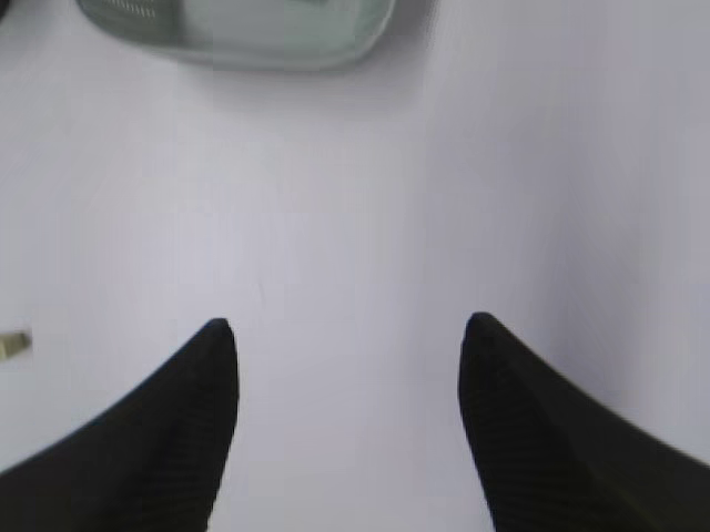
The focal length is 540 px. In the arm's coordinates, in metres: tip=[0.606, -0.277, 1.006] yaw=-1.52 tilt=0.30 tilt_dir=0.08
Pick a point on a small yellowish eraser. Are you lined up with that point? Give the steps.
Small yellowish eraser: at (13, 343)
Where the gripper would land: (349, 241)
Error right in the picture ≈ -0.206 m
Error up in the picture ≈ -0.060 m
Picture right, in the arm's axes = (cos(yaw), sin(yaw)) = (cos(-1.52), sin(-1.52)) = (0.051, -0.999)
Picture up, in the arm's axes = (-sin(yaw), cos(yaw)) = (0.999, 0.051)
Move = error right * picture right + error up * picture up = -0.206 * (0.051, -0.999) + (-0.060) * (0.999, 0.051) = (-0.070, 0.203) m
New position = tip + move = (0.606, -0.277) + (-0.070, 0.203) = (0.536, -0.074) m
Distance to move = sqrt((-0.070)^2 + 0.203^2) = 0.215 m
Lined up (within 0.02 m)? 0.215 >= 0.02, so no
